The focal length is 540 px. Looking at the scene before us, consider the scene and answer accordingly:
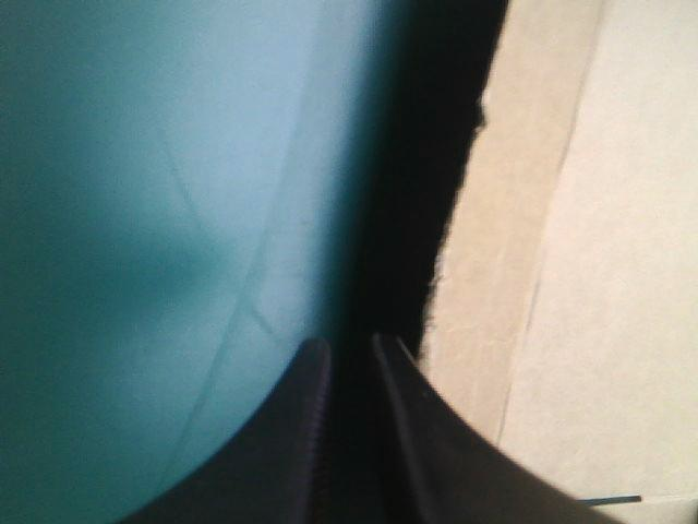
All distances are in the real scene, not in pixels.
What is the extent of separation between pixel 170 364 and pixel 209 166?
0.071m

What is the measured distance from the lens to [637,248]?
27.9cm

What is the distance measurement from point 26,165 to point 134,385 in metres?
0.080

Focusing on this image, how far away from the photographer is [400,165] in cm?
21.6

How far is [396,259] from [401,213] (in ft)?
0.062

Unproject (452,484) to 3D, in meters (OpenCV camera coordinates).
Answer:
(0.013, 0.030, 0.065)

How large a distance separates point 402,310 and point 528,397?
8.8 cm

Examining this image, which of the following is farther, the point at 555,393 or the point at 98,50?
the point at 555,393

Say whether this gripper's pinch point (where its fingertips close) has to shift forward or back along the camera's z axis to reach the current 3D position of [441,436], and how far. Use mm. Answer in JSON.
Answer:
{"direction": "back", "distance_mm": 42}

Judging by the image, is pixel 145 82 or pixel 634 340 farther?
pixel 634 340

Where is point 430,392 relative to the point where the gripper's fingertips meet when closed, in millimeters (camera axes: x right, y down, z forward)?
(13, -5, -29)

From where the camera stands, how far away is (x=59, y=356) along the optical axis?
0.176 m

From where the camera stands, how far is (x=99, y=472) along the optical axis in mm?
185

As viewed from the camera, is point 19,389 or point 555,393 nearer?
point 19,389

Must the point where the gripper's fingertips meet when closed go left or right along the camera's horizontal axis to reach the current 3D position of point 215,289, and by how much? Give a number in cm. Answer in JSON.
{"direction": "left", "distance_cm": 4.8}

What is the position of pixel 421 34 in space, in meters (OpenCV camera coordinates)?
(0.030, -0.079, 0.212)

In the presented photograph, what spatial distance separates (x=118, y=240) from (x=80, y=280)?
17 millimetres

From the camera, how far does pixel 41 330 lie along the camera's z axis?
0.173 metres

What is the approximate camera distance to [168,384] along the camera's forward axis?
0.191m

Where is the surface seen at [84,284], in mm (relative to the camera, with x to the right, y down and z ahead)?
(-84, 16, 177)

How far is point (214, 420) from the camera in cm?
20.0

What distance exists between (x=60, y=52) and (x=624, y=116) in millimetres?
240

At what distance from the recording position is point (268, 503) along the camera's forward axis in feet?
0.202

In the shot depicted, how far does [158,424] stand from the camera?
0.191m

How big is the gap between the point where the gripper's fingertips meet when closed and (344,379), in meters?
0.101
